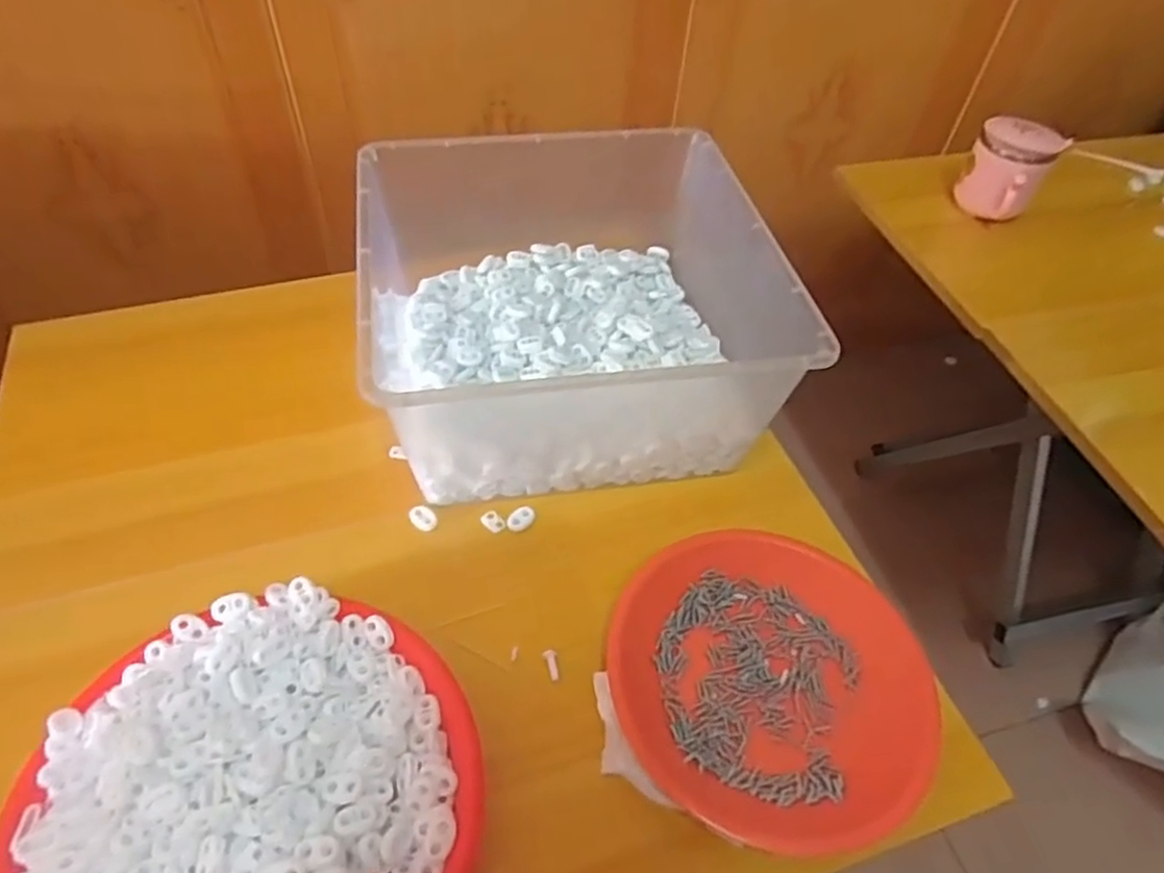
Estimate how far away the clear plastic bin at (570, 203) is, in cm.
58.3
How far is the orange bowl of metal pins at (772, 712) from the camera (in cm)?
45.1
